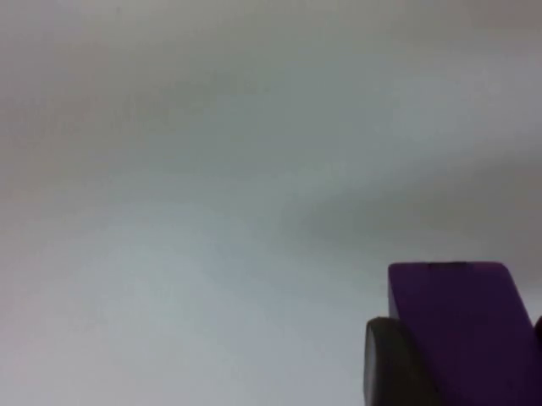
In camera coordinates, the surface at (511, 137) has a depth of 0.221 meters.
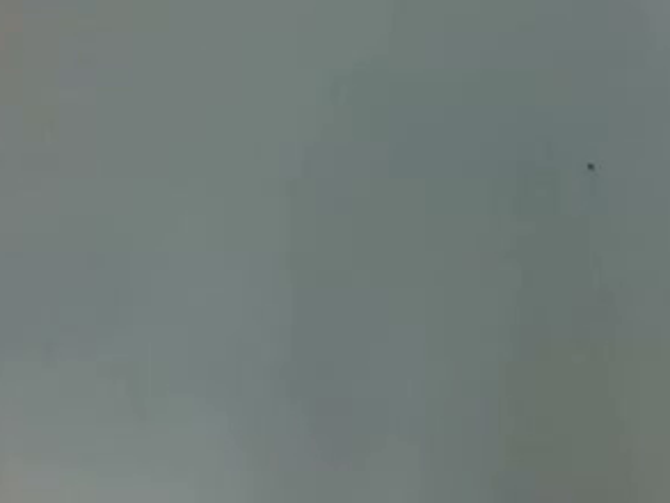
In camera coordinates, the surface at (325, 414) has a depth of 0.395 meters.
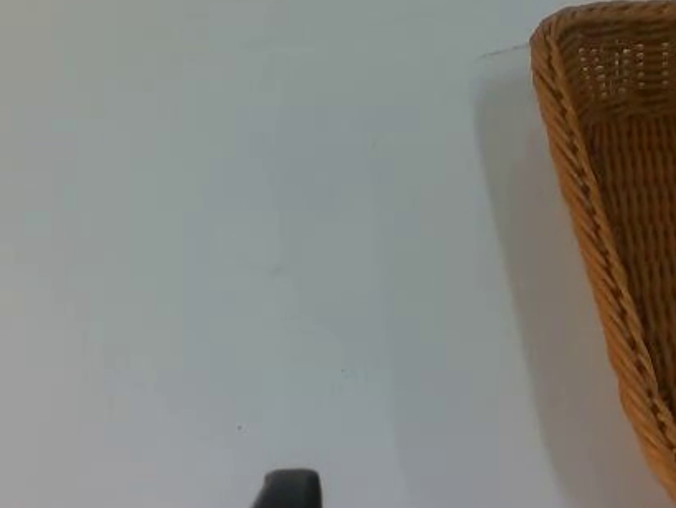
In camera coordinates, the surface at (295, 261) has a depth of 0.525 meters.
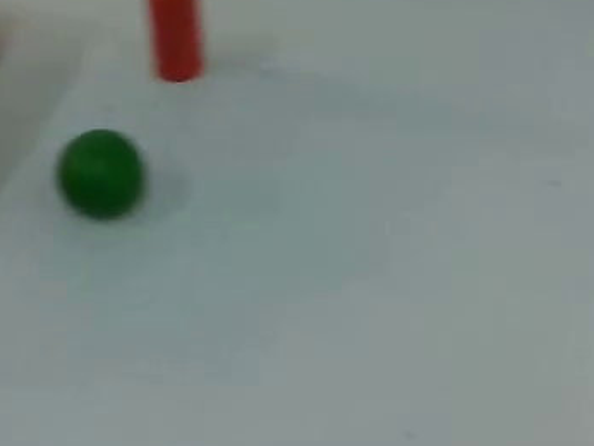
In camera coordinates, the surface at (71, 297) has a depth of 0.499 meters.
